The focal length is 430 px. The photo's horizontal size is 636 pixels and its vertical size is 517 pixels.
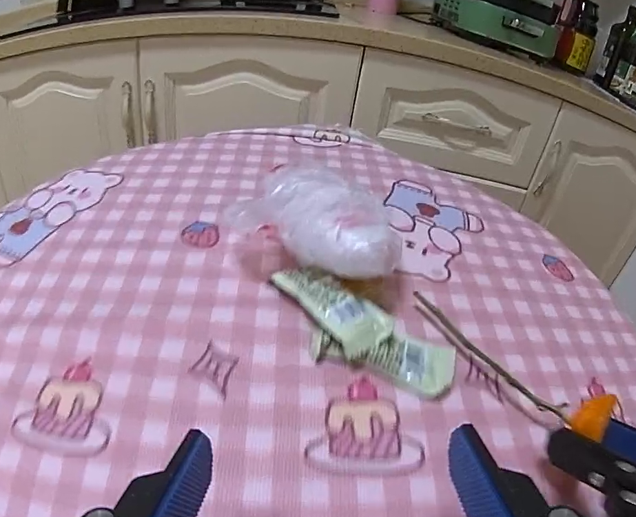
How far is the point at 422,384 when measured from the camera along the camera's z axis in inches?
8.14

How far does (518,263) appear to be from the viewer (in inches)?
12.03

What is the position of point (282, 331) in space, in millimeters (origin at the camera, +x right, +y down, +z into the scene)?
(-19, 39, 224)

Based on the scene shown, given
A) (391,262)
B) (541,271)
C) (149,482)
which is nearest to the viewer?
(149,482)

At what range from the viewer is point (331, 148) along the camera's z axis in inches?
16.27

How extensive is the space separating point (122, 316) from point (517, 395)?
22.4 cm

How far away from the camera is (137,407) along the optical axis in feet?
0.583

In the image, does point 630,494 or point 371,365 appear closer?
point 630,494

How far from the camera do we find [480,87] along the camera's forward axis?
2.347ft

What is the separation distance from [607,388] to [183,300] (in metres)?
0.269

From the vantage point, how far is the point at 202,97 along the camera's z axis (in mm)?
736

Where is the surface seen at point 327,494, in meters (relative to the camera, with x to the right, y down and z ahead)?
(0.004, 0.097, 0.157)

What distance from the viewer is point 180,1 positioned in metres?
0.712

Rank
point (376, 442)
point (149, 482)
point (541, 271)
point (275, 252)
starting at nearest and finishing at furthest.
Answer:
point (149, 482) → point (376, 442) → point (275, 252) → point (541, 271)

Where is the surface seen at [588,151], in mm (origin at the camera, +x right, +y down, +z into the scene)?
(579, -257, 773)

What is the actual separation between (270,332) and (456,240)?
0.170 m

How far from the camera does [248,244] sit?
0.280m

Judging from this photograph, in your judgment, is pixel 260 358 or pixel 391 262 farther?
pixel 391 262

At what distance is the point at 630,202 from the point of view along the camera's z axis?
2.751 feet

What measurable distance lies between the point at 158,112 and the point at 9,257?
0.583 meters

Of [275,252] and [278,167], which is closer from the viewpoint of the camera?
[275,252]

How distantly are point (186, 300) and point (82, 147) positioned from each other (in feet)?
2.426

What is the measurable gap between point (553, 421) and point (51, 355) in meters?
0.277
